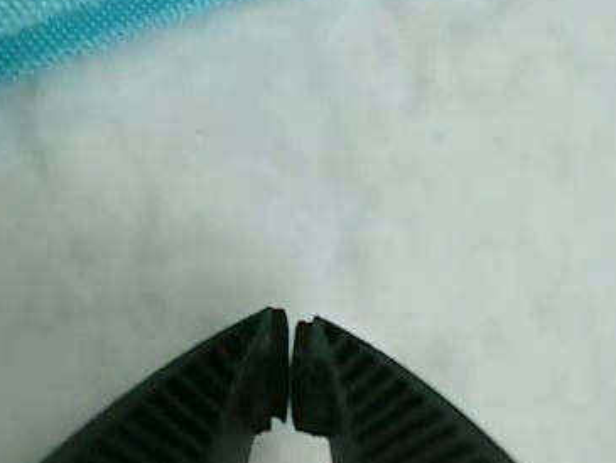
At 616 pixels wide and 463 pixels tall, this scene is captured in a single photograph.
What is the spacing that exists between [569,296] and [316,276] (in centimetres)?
4.9

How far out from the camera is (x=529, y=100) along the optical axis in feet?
0.488

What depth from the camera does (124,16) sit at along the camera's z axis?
14.6 cm

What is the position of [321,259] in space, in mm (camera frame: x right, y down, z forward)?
(3, 5, 144)

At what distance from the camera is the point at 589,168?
0.148 metres

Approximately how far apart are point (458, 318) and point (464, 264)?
0.41 inches

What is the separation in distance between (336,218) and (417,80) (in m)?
0.032

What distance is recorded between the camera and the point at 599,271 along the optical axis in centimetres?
14.7

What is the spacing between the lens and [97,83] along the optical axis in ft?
0.482

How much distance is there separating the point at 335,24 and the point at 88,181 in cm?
5.6

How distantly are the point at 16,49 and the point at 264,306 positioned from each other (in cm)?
6.6

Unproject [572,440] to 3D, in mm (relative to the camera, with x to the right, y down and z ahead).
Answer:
(51, 40, 144)

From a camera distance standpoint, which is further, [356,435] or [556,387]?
[556,387]

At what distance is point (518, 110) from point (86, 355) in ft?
0.312

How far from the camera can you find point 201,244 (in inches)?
5.64

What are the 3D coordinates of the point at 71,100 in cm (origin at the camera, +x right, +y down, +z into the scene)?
(-4.5, -2.5, 14.7)

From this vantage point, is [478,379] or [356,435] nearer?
[356,435]

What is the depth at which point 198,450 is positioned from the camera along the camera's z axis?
100 millimetres

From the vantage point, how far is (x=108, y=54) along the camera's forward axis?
0.147 meters

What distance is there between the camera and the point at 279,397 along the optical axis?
0.440ft
